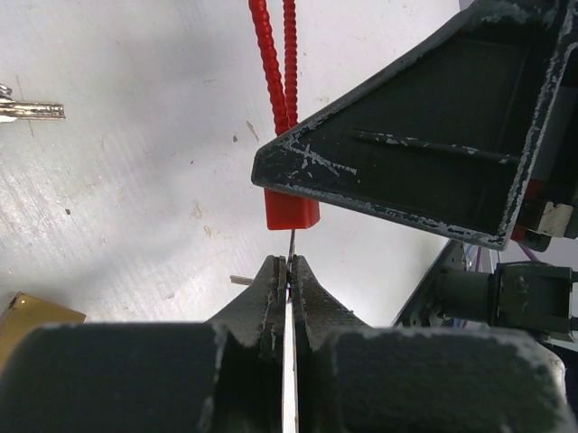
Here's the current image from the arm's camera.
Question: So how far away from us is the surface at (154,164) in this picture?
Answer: 18 centimeters

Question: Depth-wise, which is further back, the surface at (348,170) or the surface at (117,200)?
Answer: The surface at (117,200)

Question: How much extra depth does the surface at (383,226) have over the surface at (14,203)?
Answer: 22 centimeters

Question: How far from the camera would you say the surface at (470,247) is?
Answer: 56 centimeters

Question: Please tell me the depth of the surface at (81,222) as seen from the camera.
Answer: 16 centimeters

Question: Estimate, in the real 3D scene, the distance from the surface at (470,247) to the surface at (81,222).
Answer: 55 centimeters

